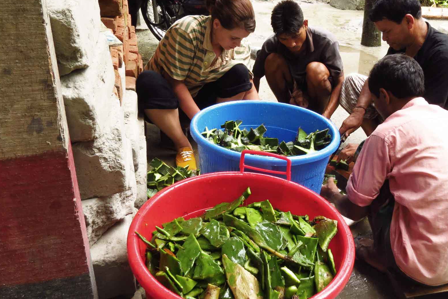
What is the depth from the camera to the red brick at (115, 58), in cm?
223.2
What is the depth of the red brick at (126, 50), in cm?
286.9
